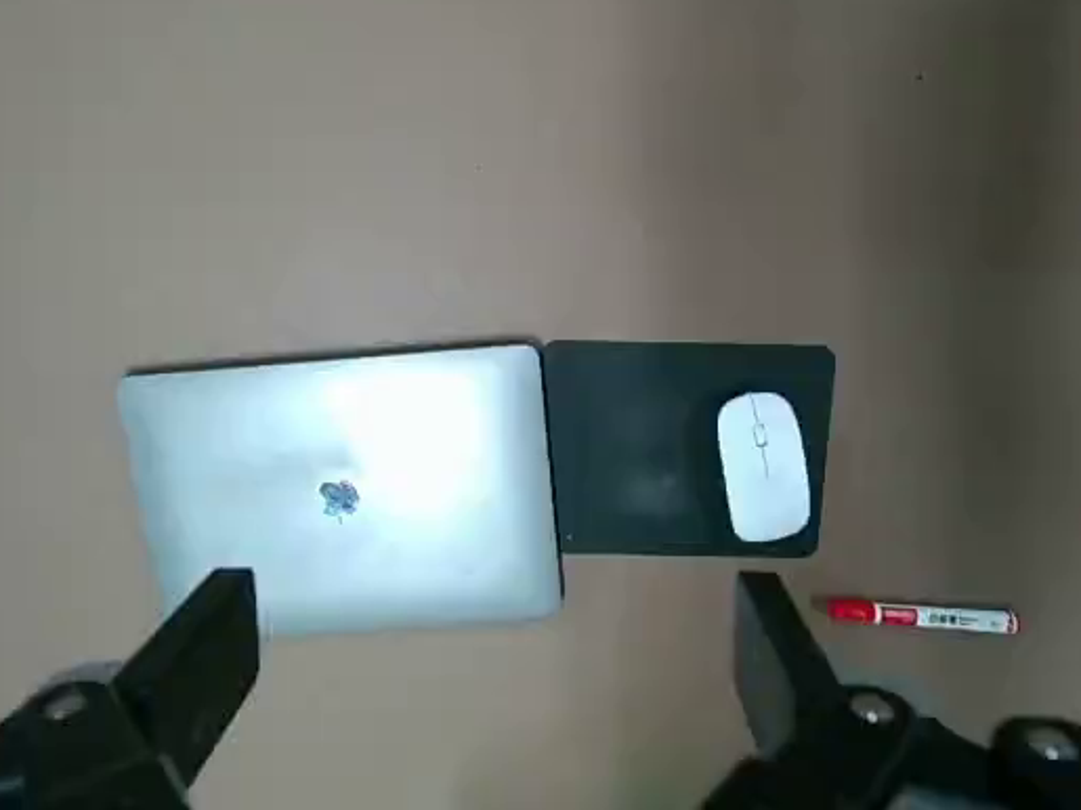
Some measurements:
A ruler laid along the laptop would read about 12.0 inches.
By my estimate, the laptop is 23.5 inches from the camera.
